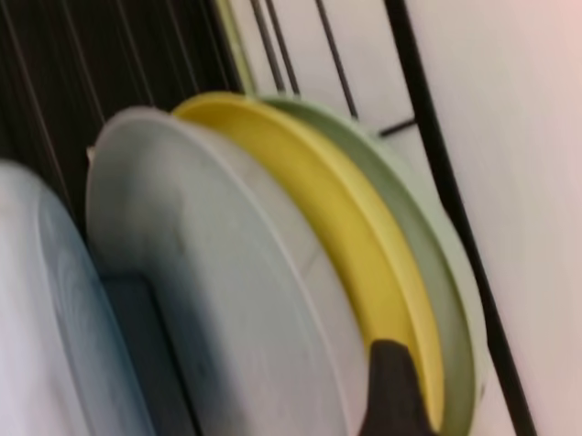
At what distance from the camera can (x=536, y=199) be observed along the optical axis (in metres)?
0.220

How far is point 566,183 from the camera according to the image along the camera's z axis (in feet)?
0.689

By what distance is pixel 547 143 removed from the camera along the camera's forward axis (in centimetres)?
21.2

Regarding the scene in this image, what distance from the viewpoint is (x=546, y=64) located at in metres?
0.207

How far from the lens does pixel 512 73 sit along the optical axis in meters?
0.219

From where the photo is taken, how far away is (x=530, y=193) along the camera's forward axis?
222 mm

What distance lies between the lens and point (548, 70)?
0.679 ft

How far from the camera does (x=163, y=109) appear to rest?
13.31 inches
